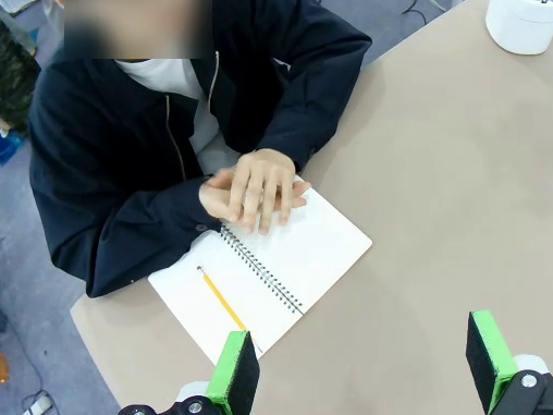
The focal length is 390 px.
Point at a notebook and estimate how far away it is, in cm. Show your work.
Pixel: (261, 287)
Edge pixels: (187, 331), (337, 210)
Apparent size = √((337 − 187)² + (331 − 210)²) = 193 px
Real size ≈ 28.5 cm
Distance from the camera = focal length × real size ÷ apparent size = 390 × 28.5 ÷ 193 = 57.6 cm
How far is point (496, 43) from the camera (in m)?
0.66
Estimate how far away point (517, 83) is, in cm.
63.1
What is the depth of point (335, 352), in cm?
51.0
